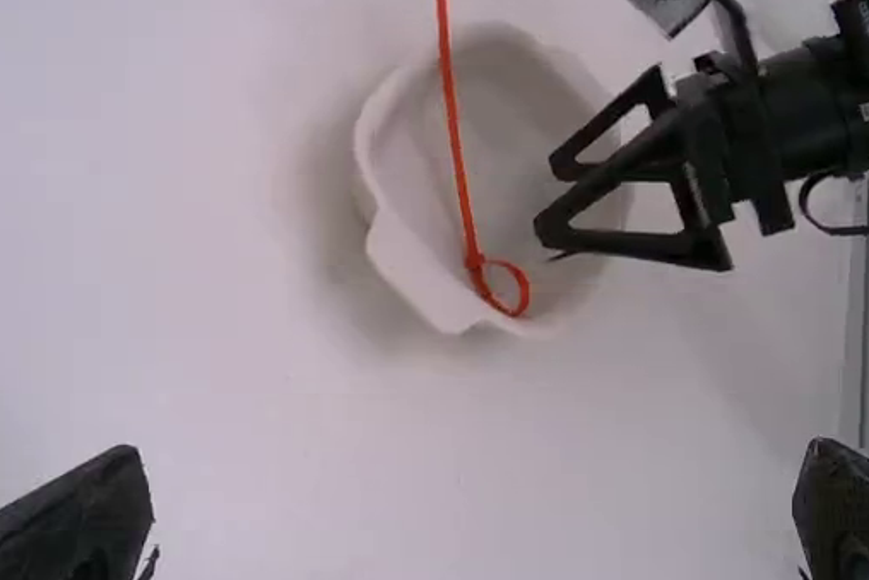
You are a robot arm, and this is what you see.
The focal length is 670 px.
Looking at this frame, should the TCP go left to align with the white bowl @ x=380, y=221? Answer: Yes.
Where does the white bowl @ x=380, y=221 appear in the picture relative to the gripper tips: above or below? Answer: Above.
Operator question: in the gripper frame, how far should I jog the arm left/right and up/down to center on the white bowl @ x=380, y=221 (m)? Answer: 0.038 m to the left / 0.045 m down.
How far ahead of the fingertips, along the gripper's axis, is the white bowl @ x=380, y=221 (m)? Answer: 0.183 m.
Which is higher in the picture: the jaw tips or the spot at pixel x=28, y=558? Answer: The jaw tips.
